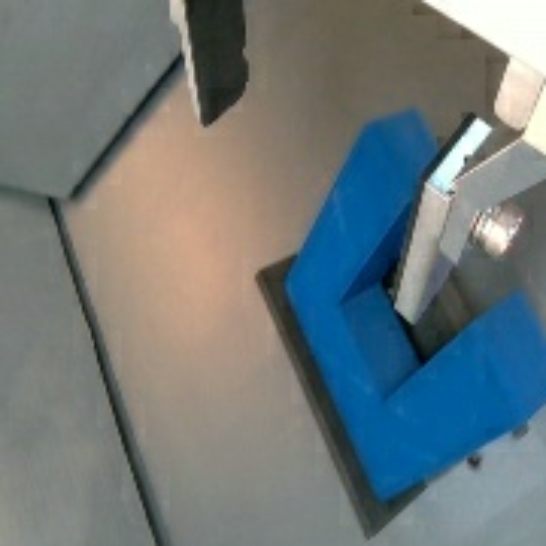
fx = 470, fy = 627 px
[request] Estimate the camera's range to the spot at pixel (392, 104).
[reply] 27.6 centimeters
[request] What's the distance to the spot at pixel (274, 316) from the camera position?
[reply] 26.0 centimeters
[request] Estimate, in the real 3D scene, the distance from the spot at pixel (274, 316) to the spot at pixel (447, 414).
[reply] 10.6 centimeters
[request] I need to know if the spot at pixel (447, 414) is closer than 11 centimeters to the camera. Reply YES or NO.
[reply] NO
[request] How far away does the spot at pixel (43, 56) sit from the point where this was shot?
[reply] 34.0 centimeters
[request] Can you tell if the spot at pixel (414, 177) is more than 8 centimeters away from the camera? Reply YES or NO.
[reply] YES
